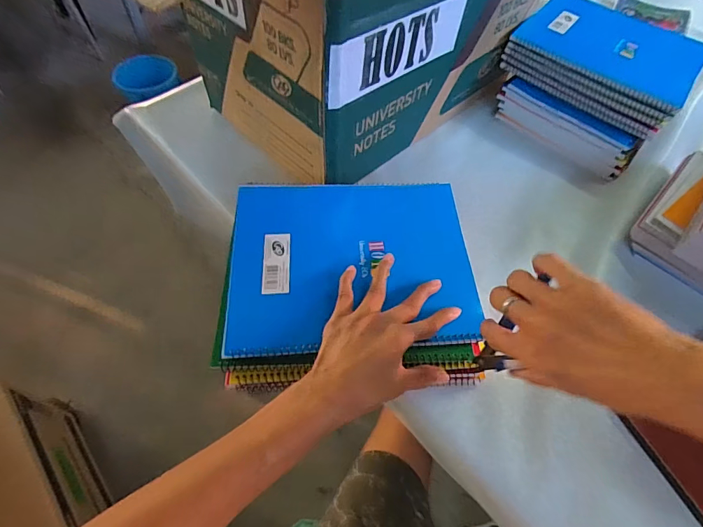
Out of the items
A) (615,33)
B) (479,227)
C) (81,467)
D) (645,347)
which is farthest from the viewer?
(81,467)

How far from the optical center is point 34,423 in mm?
872

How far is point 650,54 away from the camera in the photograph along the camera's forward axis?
564 mm

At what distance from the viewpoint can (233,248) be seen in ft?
1.400

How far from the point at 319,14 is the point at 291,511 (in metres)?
1.259

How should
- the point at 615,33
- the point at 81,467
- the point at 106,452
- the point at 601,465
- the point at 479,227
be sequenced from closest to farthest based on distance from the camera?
the point at 601,465
the point at 479,227
the point at 615,33
the point at 81,467
the point at 106,452

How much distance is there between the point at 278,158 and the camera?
56.6cm

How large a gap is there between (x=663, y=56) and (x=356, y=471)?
2.469ft

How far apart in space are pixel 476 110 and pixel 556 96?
4.89 inches

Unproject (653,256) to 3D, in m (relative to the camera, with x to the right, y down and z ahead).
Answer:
(0.394, -0.009, 0.491)

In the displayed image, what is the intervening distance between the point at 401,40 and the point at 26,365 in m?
1.458

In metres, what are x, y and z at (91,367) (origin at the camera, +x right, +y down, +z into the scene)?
(-0.815, 0.328, 1.293)

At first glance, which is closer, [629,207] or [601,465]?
[601,465]

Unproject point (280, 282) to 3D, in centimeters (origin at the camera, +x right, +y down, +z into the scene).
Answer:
(-7.2, 1.9, 40.8)

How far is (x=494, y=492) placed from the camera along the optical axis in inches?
14.37

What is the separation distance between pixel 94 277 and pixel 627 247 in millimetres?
1725

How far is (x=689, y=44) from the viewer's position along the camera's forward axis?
1.913 ft

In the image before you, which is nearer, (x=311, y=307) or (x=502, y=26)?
(x=311, y=307)

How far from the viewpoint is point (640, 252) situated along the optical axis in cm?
50.3

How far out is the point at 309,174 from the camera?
0.519 m

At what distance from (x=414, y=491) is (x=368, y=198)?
15.69 inches

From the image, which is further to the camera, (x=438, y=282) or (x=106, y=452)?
(x=106, y=452)

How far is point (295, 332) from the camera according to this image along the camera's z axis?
1.250 ft
